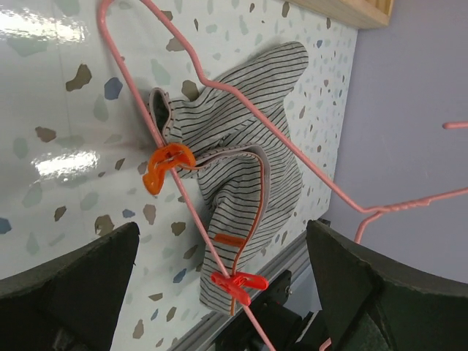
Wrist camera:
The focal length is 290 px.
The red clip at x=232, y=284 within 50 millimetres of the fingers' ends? No
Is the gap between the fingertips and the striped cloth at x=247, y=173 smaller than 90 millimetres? No
